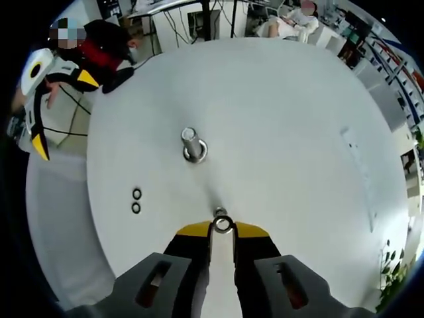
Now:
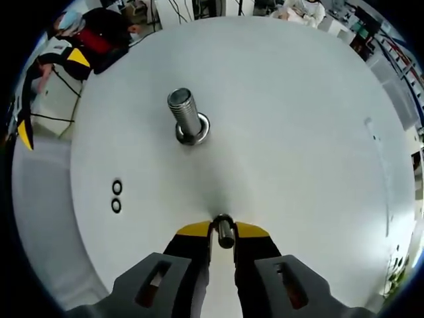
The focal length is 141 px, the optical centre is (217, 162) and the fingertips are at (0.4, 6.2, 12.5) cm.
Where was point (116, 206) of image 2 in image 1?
[136, 208]
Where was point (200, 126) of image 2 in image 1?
[201, 149]
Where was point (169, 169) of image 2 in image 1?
[178, 180]
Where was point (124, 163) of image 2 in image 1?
[138, 174]
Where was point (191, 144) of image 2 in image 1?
[194, 161]
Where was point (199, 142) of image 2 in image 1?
[200, 160]
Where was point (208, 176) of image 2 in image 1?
[207, 185]
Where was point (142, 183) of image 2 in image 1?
[158, 190]
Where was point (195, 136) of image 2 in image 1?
[198, 157]
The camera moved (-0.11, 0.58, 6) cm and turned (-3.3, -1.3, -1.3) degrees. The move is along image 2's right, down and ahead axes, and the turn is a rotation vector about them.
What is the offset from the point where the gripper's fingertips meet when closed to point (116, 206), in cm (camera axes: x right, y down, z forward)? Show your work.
Match in image 1: (136, 208)
Lens distortion: too large to triangulate
Estimated depth ≈ 13.8 cm
Right of the camera ≈ -12.6 cm
Down from the camera ≈ 5.5 cm
Offset = (right, down, depth) - fingertips = (-12.6, 5.5, 13.8) - (0.4, 6.2, 12.5) = (-13.0, -0.7, 1.3) cm
Would closing now pinch that exact spot? no
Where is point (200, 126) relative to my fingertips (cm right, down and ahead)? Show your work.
Match in image 1: (201, 149)
Lens distortion: too large to triangulate
Estimated depth ≈ 13.1 cm
Right of the camera ≈ -1.6 cm
Down from the camera ≈ -3.5 cm
Offset = (right, down, depth) - fingertips = (-1.6, -3.5, 13.1) - (0.4, 6.2, 12.5) = (-2.0, -9.7, 0.6) cm
Would closing now pinch that exact spot? no
